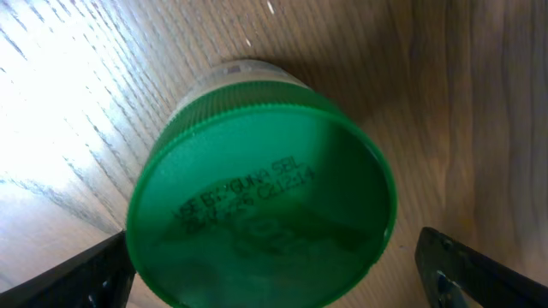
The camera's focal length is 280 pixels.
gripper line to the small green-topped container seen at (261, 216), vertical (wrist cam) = up by 2.4 cm
